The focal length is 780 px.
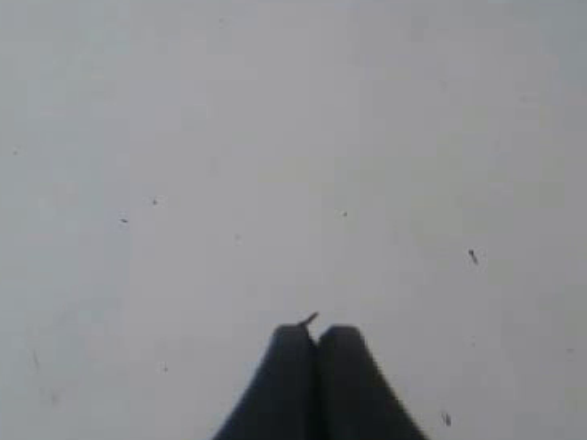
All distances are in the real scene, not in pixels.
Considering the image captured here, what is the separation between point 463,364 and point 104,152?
0.565ft

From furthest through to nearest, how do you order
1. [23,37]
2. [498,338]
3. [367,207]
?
[23,37] > [367,207] > [498,338]

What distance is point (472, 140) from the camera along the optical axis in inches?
14.40

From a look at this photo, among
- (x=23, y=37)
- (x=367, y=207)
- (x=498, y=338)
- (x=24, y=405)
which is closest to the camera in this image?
(x=24, y=405)

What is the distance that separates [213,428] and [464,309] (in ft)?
0.34

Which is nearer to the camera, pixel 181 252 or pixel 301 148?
pixel 181 252

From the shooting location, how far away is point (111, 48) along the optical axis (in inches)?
15.57

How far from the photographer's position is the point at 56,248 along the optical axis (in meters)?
0.30

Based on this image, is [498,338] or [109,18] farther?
[109,18]

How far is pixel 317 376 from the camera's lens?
0.326ft

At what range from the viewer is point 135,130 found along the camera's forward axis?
1.155 feet

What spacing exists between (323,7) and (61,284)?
9.21 inches

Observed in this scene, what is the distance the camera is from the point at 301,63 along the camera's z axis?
40.1 centimetres

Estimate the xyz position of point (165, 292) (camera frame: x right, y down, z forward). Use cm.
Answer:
(-4.6, 2.6, 28.8)

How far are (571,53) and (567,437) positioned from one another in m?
0.24

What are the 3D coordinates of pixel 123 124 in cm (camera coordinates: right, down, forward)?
(-7.6, -4.3, 35.4)

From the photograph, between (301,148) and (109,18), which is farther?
(109,18)

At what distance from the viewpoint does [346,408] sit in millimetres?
92

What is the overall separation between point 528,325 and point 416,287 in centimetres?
4.2

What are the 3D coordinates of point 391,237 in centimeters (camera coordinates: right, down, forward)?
(3.9, 0.7, 31.7)

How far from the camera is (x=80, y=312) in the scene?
0.28 m

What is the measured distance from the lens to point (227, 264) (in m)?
0.30
